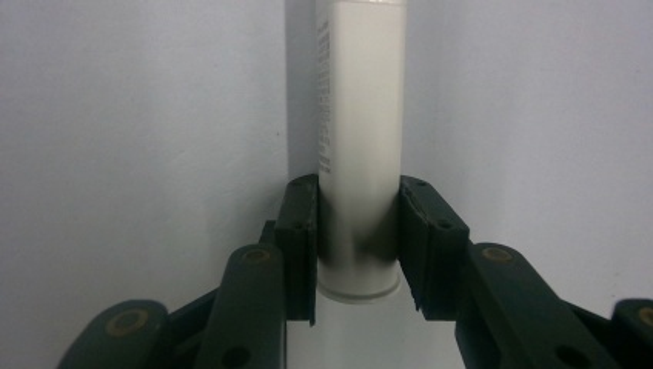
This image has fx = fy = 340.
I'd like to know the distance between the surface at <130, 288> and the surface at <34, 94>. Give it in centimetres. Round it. 6 cm.
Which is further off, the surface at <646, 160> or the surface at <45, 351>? The surface at <646, 160>.
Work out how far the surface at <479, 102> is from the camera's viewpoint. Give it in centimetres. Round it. 12 cm.
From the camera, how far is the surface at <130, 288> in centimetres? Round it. 10 cm.
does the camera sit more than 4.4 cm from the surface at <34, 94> Yes.
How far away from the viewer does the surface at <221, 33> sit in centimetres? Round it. 9 cm.
